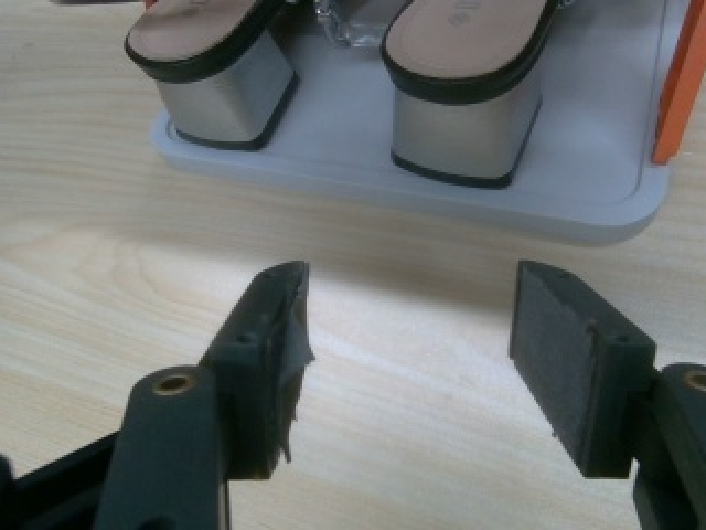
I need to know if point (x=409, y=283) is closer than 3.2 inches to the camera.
No
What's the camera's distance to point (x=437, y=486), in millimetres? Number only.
153
